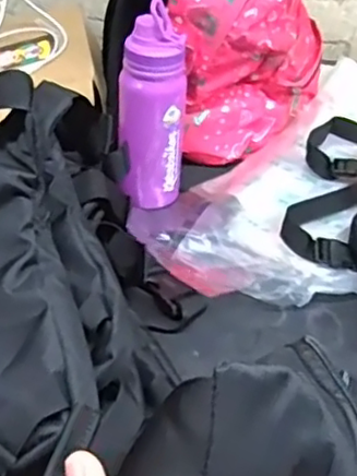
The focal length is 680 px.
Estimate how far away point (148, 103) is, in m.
0.782
